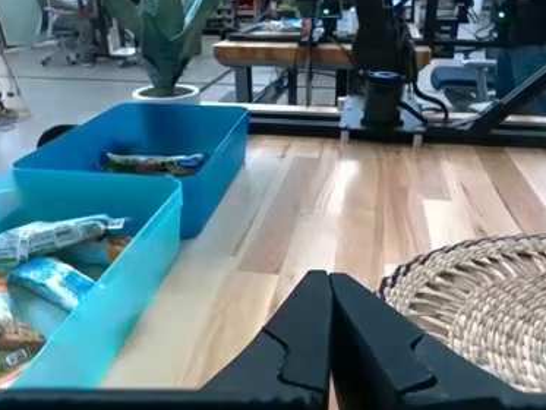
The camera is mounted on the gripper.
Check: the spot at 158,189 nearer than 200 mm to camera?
no
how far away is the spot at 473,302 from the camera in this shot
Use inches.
13.8 in
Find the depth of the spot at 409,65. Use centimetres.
69.5 cm
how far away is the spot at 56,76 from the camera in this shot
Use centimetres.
546.2 cm
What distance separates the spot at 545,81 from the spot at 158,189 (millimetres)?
583 mm
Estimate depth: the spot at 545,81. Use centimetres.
67.6 cm
